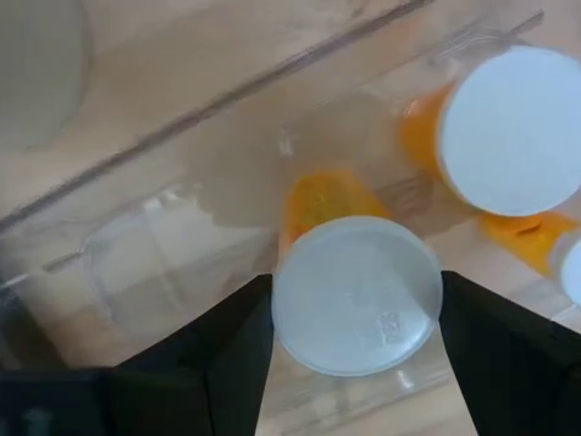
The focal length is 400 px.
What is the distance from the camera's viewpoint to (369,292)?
10.2cm

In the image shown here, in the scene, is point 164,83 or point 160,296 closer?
point 164,83

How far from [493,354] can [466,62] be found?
0.135 meters

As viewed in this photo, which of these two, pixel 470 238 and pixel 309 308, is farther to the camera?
pixel 470 238

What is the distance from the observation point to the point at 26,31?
169 mm

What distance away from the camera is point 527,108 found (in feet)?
0.328

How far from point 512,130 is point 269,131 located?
0.102 meters

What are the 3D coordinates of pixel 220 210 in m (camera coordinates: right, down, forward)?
(-0.032, -0.003, 0.185)

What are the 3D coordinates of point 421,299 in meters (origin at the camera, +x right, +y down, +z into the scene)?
(0.034, 0.021, 0.100)

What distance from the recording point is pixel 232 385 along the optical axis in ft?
0.235

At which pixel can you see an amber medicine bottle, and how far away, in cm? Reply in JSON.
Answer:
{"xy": [344, 261], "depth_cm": 10.0}

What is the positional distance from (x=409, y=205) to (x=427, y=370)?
9.0 centimetres

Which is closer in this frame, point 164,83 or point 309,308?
point 309,308

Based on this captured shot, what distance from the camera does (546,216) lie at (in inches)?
5.39

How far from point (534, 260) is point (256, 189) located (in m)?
0.116

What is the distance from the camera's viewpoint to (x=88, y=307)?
20.0 cm

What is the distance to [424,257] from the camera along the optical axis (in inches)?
3.84

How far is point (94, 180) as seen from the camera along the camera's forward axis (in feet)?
0.604
